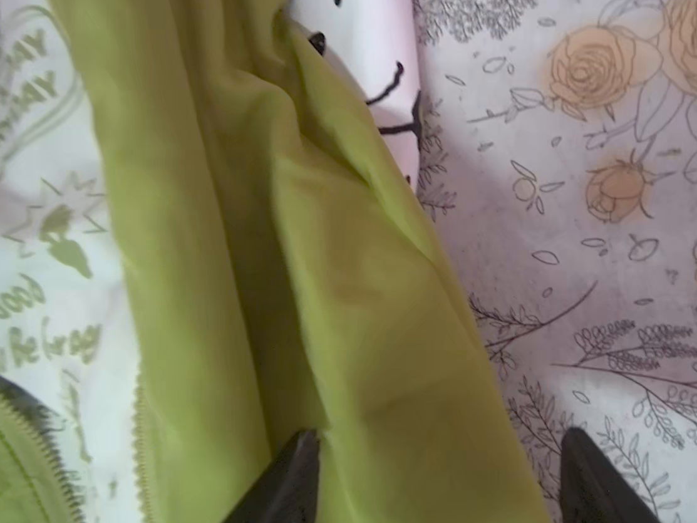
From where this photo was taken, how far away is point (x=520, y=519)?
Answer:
4.0 in
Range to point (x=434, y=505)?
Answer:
4.2 in
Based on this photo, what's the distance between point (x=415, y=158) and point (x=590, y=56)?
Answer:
2.7 in
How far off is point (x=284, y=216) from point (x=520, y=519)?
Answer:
3.8 in
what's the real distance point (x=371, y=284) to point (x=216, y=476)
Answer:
2.3 in
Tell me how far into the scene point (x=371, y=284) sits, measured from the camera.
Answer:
4.7 in
